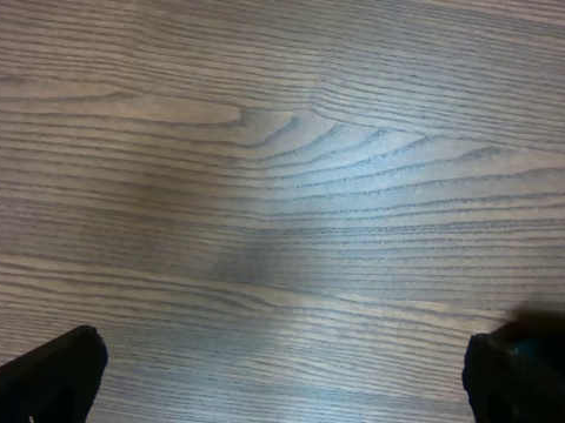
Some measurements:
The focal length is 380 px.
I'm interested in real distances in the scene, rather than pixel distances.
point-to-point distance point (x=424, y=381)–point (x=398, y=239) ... 10.9 cm
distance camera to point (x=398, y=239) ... 27.4 cm
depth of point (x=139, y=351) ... 27.3 cm
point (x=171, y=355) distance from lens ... 27.4 cm
